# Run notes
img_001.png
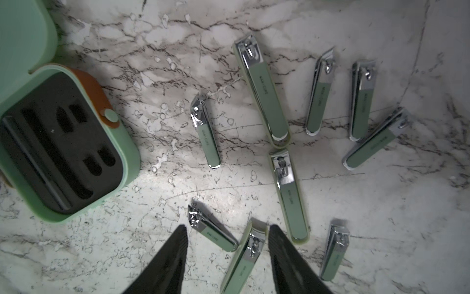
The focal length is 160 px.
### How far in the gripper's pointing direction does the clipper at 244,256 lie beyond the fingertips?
~28 millimeters.

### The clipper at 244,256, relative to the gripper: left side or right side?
Right.

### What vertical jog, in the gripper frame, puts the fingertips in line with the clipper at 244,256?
Down 65 millimeters.

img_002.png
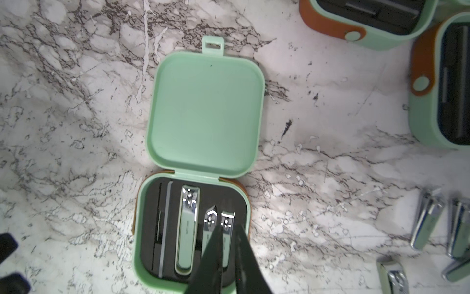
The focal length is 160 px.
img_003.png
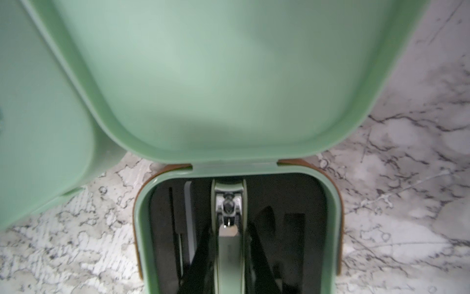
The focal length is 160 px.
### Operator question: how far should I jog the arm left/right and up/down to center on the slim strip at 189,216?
Left 24 millimeters; up 10 millimeters.

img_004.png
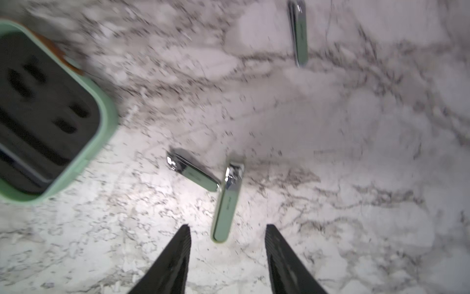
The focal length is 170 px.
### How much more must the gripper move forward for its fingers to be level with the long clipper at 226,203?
~64 millimeters.

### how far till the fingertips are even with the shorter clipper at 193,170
~68 millimeters.

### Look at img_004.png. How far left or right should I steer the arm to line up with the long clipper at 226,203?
Left 4 millimeters.

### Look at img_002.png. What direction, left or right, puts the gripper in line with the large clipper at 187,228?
Left.

